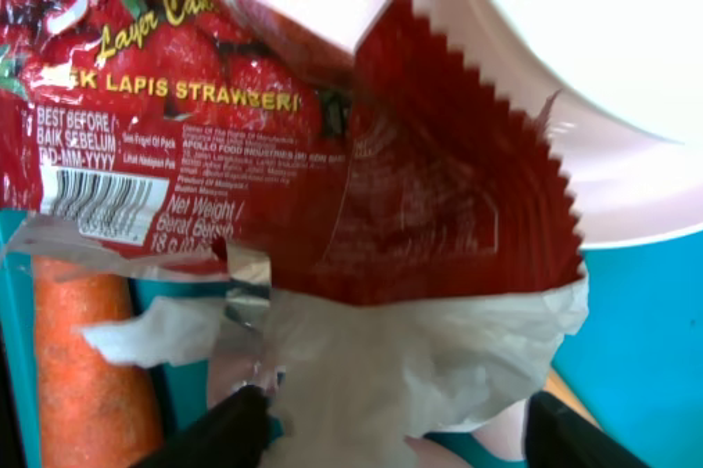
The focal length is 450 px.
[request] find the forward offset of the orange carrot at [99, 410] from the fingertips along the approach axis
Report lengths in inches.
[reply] About 0.6 in along the axis.
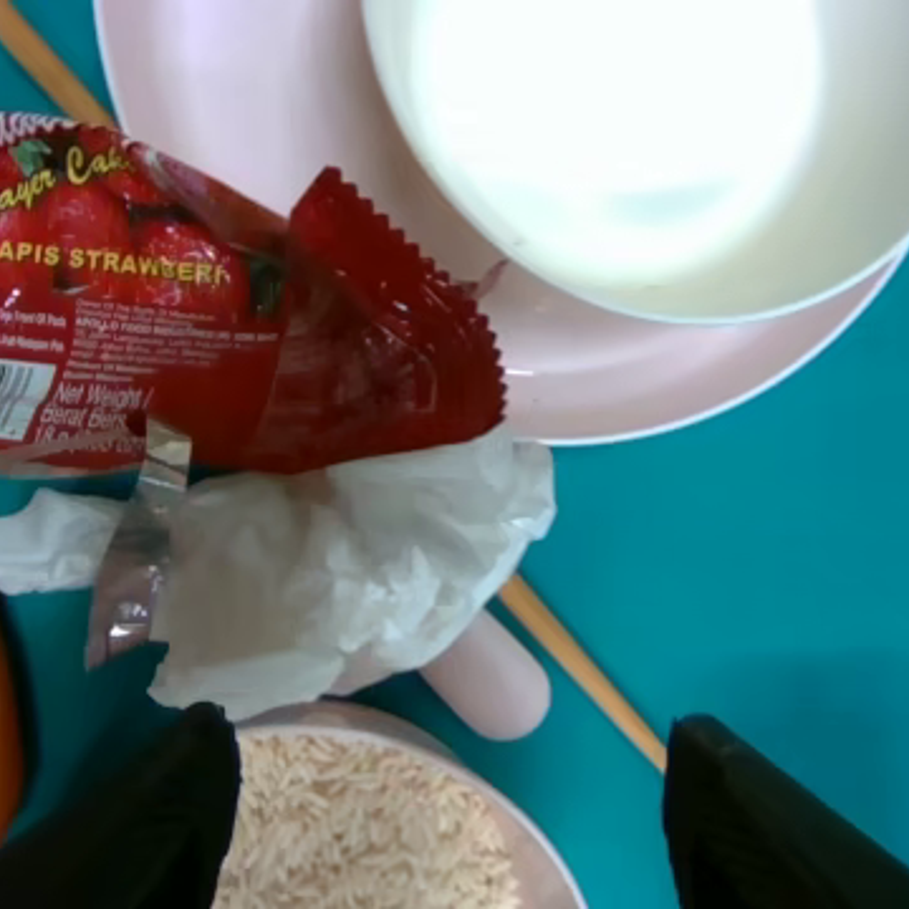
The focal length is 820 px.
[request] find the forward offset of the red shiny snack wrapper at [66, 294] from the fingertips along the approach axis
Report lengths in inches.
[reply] About 3.4 in along the axis.
